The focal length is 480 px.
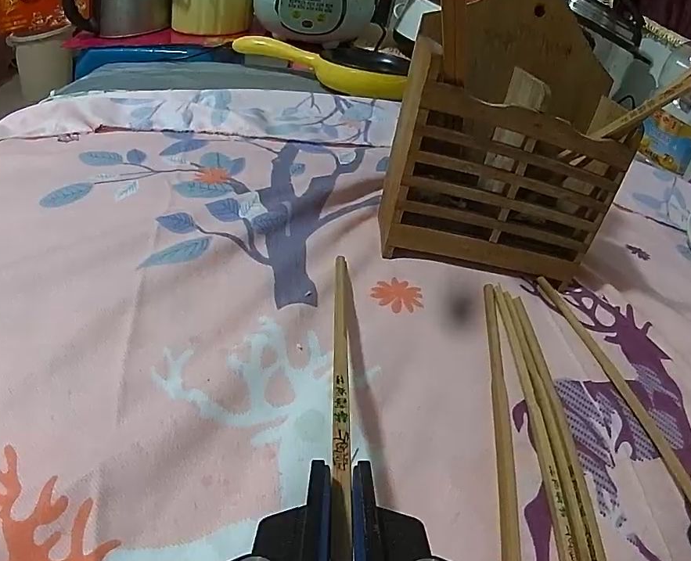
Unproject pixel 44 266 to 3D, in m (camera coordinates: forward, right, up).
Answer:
(0.241, -0.174, 0.014)

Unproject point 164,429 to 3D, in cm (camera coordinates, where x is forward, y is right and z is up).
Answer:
(17.8, -7.3, -5.8)

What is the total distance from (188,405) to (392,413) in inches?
3.54

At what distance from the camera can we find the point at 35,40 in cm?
134.6

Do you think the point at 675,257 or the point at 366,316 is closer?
the point at 366,316

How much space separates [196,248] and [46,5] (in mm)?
1786

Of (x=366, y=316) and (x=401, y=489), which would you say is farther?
(x=366, y=316)

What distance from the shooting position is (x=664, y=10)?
28.98 inches

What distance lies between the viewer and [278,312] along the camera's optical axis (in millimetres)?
244

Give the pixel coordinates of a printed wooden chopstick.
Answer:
[341,355]

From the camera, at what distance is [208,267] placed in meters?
0.261

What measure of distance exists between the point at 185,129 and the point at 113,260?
0.213m

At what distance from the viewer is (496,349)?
25.4 cm

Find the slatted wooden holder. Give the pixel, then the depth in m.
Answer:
(504,167), 0.281 m

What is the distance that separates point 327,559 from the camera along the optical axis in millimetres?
76

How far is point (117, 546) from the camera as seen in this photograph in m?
0.136

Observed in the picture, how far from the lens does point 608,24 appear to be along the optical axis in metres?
0.735

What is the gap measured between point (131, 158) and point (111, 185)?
5.0 cm

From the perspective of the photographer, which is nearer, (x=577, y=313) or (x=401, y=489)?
(x=401, y=489)
